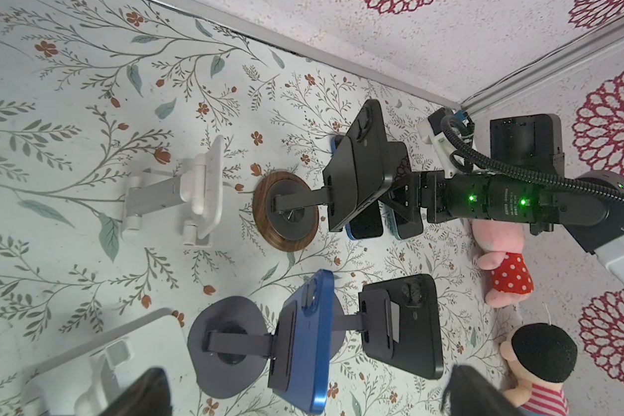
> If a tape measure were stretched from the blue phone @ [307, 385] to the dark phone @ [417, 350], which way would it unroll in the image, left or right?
Right
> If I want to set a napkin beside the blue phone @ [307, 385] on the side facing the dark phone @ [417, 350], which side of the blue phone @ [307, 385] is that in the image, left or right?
Right
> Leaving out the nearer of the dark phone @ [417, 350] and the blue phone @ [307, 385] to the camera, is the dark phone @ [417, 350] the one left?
Yes
